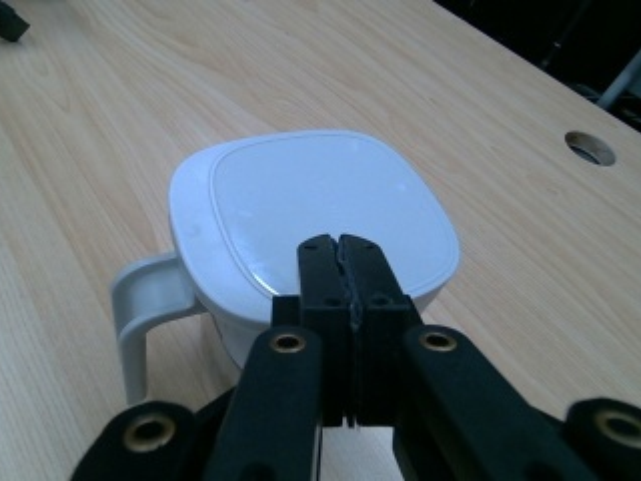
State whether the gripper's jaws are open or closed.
The gripper's jaws are closed.
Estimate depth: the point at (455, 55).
19.2 inches
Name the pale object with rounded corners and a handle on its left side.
It is a plastic container with a lid.
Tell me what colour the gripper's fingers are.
The gripper's fingers are black.
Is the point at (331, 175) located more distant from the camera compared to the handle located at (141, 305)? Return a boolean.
True
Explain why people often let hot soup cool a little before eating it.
They let it cool so that it doesn't burn their mouth.
